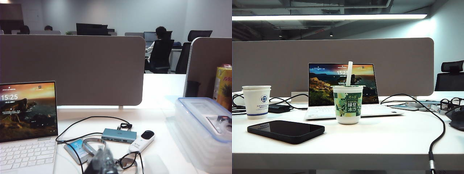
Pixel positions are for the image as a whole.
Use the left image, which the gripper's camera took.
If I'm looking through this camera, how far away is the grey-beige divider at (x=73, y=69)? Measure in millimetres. Roughly 725 millimetres.
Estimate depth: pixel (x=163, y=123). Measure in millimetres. Roughly 686 millimetres.
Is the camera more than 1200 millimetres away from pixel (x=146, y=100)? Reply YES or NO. NO.
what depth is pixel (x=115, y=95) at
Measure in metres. Roughly 0.767 metres.
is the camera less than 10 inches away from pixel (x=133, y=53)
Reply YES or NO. NO.
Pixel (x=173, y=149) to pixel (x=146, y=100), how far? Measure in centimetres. Roughly 40.4 centimetres.
